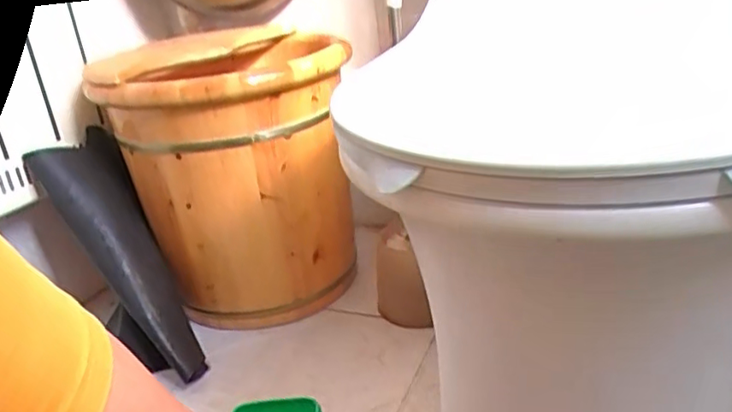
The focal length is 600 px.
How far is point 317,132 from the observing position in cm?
84.4

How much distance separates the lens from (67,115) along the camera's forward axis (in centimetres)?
93.4

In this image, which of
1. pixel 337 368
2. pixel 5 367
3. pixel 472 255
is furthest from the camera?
pixel 337 368

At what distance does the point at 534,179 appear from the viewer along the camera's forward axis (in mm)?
292

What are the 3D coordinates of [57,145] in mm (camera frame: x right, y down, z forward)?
(-474, -93, 927)

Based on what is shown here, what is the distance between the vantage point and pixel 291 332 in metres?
0.910

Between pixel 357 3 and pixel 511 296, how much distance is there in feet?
3.385

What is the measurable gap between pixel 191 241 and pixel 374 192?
57.2cm

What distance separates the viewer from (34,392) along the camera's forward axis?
23.4cm

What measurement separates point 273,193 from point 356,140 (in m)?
0.472

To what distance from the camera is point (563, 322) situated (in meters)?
0.372

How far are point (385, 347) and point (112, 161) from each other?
51.6 cm

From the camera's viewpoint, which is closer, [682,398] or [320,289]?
[682,398]

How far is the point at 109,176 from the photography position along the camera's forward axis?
37.51 inches

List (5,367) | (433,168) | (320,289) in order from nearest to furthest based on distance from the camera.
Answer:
1. (5,367)
2. (433,168)
3. (320,289)

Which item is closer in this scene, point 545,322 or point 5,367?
point 5,367

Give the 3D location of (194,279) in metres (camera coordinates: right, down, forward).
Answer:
(-0.261, 0.111, 0.917)

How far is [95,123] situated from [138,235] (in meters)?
0.212

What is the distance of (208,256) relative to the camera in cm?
88.5

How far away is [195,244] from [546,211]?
2.202 ft

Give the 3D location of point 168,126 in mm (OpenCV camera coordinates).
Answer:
(-261, -105, 798)

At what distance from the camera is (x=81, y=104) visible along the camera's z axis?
976 millimetres

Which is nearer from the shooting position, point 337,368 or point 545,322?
point 545,322
